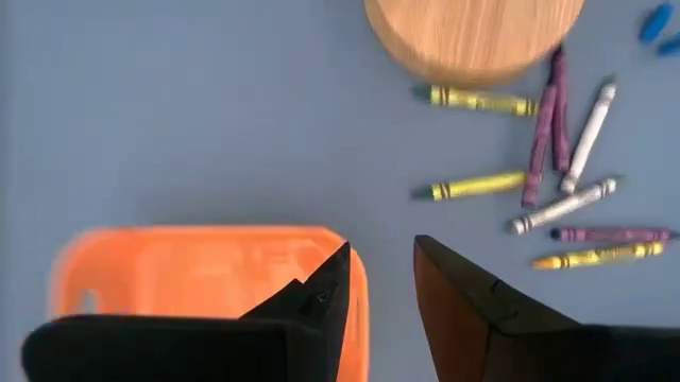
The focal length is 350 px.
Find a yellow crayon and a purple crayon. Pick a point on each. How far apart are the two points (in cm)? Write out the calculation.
Yellow crayon: at (487, 185), depth: about 23.4 cm
Purple crayon: at (542, 136), depth: about 23.4 cm
Gap across the image: about 5.1 cm
Depth gap = 23.4 - 23.4 = 0.0 cm
Straight-line distance = sqrt(gap across the image^2 + depth gap^2) = sqrt(5.1^2 + 0.0^2) = 5.1 cm
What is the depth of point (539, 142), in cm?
23.3
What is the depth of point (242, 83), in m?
0.233
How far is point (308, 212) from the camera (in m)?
0.234
